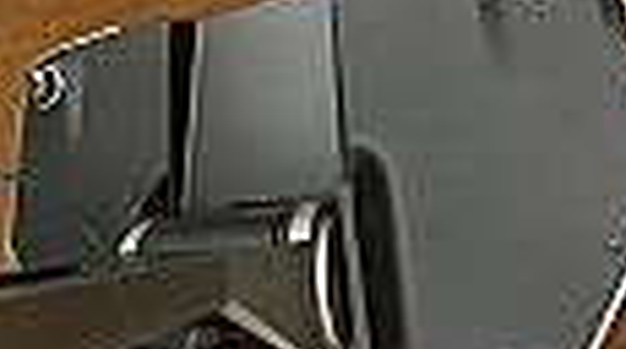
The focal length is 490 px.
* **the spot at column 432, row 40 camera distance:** 17 inches
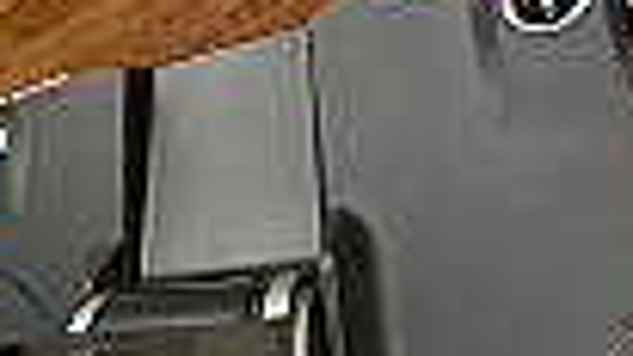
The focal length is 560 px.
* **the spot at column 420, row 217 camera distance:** 16 inches
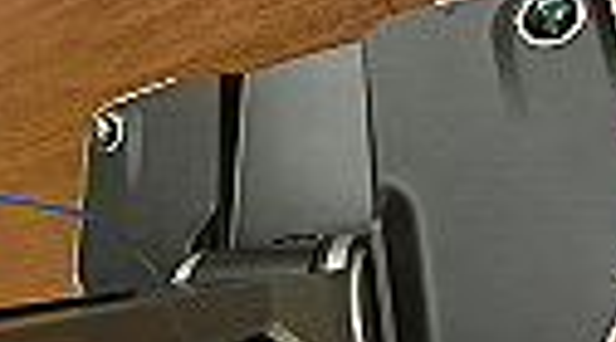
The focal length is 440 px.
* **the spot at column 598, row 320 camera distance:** 13 inches
